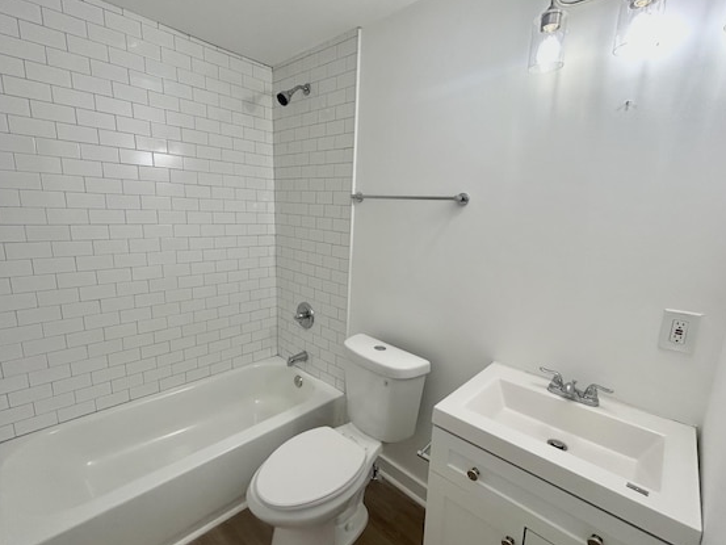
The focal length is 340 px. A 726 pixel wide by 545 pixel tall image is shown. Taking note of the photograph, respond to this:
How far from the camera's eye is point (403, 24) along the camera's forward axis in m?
1.59

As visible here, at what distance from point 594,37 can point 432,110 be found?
588 mm

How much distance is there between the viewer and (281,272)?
2.39m

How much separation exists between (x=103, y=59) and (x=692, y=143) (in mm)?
2299

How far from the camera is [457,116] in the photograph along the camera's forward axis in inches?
56.6

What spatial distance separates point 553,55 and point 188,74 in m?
1.76

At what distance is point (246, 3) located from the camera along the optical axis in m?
1.58

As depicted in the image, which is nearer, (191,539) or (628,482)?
(628,482)

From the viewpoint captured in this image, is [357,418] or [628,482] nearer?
[628,482]

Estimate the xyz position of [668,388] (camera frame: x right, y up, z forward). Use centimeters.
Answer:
(94, -36, 103)

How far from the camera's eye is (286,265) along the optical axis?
7.67ft

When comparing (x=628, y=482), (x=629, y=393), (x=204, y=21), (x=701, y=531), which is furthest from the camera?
(x=204, y=21)

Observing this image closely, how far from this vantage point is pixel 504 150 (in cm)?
132

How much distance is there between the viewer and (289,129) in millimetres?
2161

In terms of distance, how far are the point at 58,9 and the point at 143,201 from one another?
814 millimetres

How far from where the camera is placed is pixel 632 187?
1.06m

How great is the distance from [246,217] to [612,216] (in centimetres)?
192

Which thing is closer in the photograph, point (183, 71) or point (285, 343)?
point (183, 71)

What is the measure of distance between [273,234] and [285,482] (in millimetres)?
1566

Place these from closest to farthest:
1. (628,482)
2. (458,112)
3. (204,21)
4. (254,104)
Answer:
1. (628,482)
2. (458,112)
3. (204,21)
4. (254,104)

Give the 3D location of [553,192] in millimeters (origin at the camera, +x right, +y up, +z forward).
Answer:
(671, 279, 1220)

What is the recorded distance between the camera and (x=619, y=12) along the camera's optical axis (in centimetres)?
106

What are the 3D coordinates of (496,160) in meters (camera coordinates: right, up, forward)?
(0.52, 0.43, 1.35)
